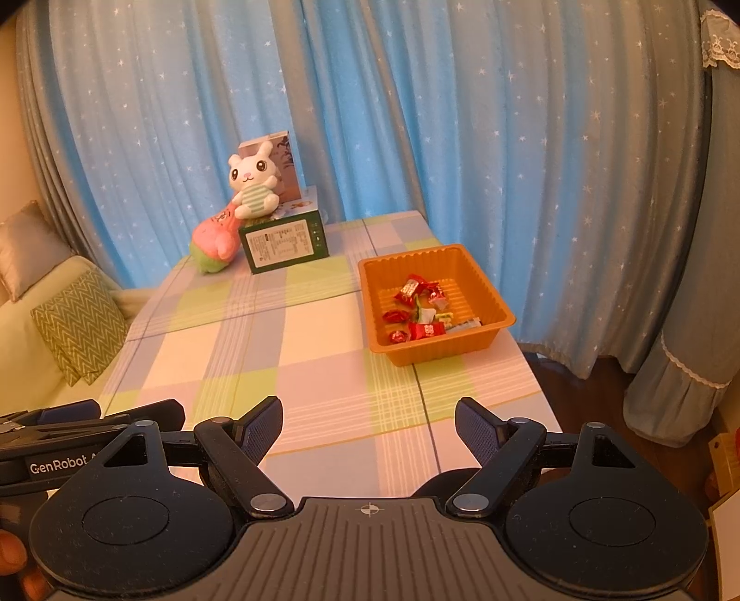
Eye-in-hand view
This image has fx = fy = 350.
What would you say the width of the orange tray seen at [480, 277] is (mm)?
218 mm

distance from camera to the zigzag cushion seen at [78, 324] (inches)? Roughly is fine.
42 in

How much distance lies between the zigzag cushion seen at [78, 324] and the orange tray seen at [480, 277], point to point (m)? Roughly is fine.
1.49 m

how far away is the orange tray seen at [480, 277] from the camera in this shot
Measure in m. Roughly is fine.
0.58 m

